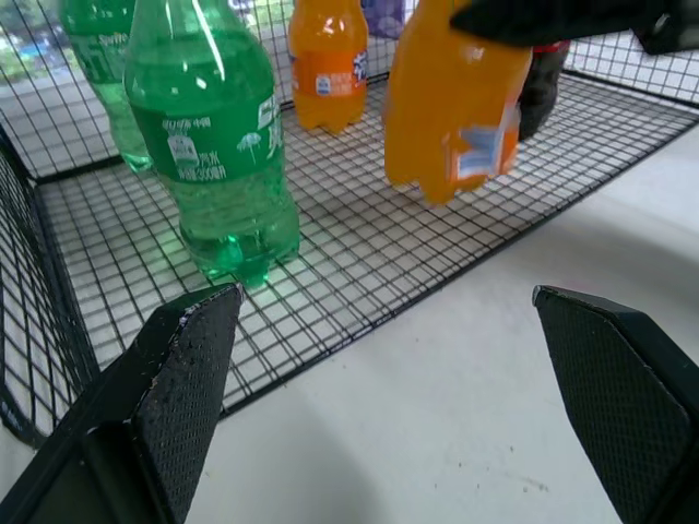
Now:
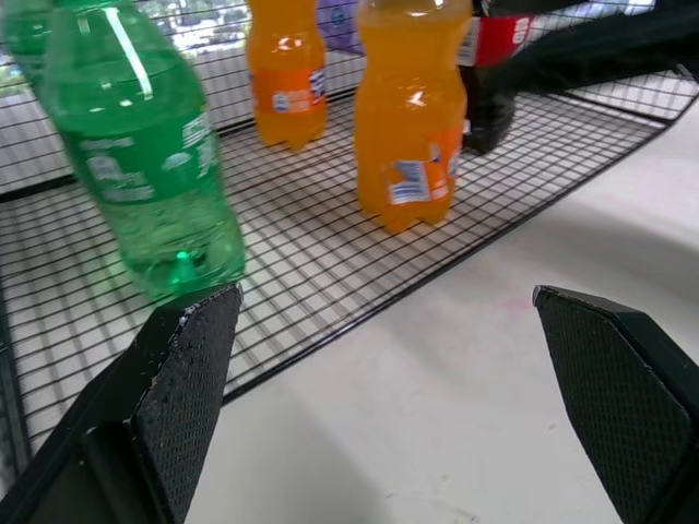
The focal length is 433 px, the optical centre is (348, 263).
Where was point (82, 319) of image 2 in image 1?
[142, 296]
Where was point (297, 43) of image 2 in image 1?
[341, 25]
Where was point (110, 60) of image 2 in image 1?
[190, 40]
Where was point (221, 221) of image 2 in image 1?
[280, 202]
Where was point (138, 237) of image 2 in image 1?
[204, 216]
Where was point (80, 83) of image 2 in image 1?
[160, 64]
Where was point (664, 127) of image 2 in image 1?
out of view
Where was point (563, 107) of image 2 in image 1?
[600, 93]
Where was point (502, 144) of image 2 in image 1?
[541, 130]
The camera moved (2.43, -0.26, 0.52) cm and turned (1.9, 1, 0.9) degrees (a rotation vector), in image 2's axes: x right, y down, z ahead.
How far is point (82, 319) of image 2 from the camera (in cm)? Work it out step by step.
Same point in image 1: (142, 296)
Lens distortion: small
Without the rotation = (142, 296) rotated by (-1.9, -1, -0.9) degrees = (133, 314)
Shift in x = 133 - 82 = 51 px
Pixels from centre = 133 - 348 = -215 px
Depth = (focal length * move right - pixels from centre * move ahead) / shift = (433 * 2.43 - (-215) * 0.52) / 51 = (1052.19 - (-111.8)) / 51 = 1163.99 / 51 = 22.8 cm
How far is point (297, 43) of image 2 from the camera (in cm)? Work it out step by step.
Same point in image 1: (341, 25)
Lens distortion: small
Without the rotation = (341, 25) rotated by (-1.9, -1, -0.9) degrees = (330, 43)
Shift in x = 330 - 297 = 33 px
Pixels from centre = 330 - 348 = -18 px
Depth = (focal length * move right - pixels from centre * move ahead) / shift = (433 * 2.43 - (-18) * 0.52) / 33 = (1052.19 - (-9.36)) / 33 = 1061.55 / 33 = 32.2 cm
